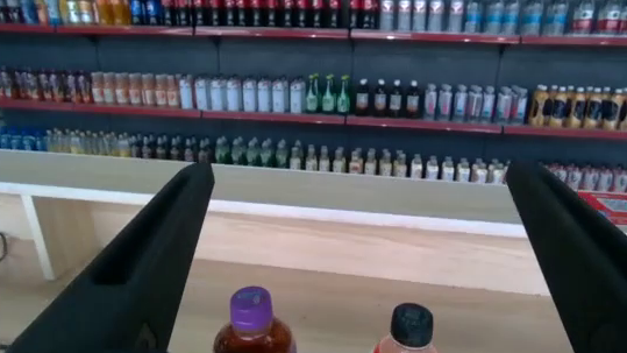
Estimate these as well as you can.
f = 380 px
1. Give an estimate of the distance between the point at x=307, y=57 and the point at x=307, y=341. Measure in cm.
180.4 cm.
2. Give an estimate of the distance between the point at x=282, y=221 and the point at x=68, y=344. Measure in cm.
49.9 cm.
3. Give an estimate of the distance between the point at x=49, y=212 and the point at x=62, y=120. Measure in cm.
219.4 cm.
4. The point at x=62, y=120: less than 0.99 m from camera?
No.
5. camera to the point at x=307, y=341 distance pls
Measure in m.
0.466 m.
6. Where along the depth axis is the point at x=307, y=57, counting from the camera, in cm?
206.3 cm.
